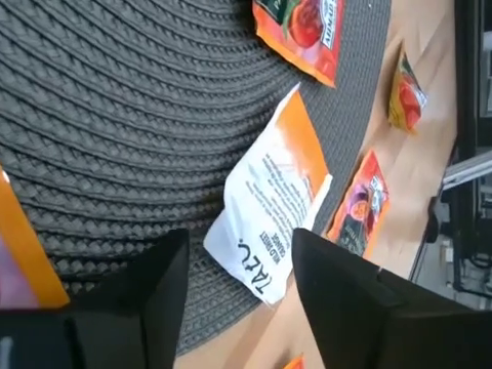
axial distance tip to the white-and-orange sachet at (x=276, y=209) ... 2.2 centimetres
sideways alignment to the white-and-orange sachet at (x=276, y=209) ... 1.5 centimetres to the right
